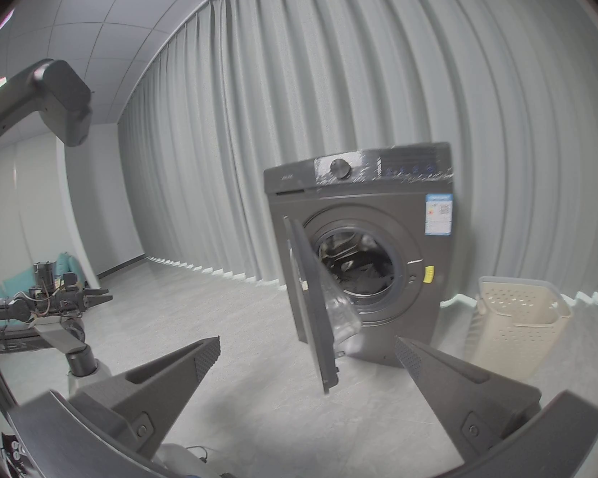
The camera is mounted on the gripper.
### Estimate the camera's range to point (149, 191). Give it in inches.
Close to 86.2 in.

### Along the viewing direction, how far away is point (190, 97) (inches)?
Point (190, 97) sits about 52.8 in away.

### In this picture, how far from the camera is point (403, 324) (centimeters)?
The depth is 55.0 cm.

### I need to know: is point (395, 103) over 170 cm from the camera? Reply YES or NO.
NO.

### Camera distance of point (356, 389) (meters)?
I'd estimate 0.583 m.

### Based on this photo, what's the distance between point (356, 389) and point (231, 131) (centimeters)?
Close to 169.3 cm.

